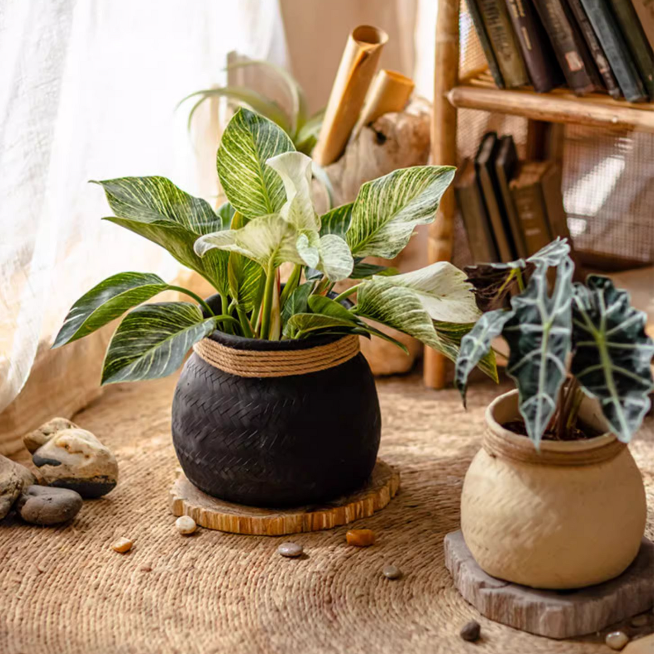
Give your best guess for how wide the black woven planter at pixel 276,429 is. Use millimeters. ~240 millimeters.
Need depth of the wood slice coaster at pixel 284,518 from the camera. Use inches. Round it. ~71 inches.
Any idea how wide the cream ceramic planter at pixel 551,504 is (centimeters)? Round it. ~20 centimeters.
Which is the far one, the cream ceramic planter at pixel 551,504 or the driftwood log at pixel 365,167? The driftwood log.
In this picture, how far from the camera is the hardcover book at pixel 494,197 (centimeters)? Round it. ~223 centimeters.
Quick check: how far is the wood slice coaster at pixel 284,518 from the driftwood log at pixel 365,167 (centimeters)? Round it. ~61 centimeters.
